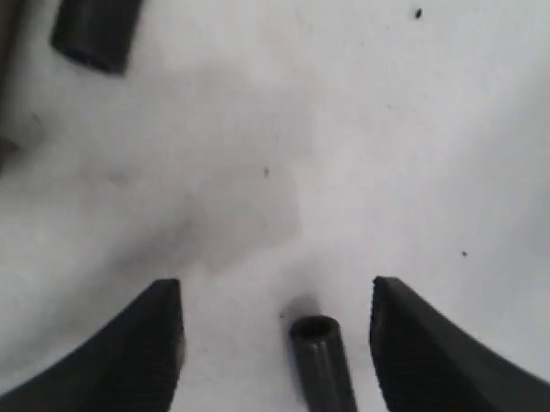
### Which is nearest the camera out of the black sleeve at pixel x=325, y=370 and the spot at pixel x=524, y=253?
the black sleeve at pixel x=325, y=370

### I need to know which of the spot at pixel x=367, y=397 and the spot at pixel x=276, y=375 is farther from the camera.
the spot at pixel x=367, y=397

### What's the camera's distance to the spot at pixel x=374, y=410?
20.1 cm

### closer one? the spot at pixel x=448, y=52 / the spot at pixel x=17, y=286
the spot at pixel x=17, y=286

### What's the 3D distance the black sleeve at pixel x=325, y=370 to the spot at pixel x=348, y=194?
6.5 cm

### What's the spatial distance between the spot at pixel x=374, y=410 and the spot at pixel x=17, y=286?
15.2 cm

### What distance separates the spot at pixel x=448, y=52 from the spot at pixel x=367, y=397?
15.3 cm

